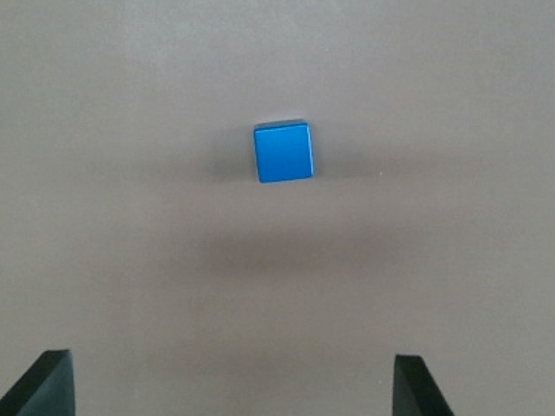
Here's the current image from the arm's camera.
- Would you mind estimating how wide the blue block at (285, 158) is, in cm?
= 4.8
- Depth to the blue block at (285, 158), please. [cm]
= 49.2
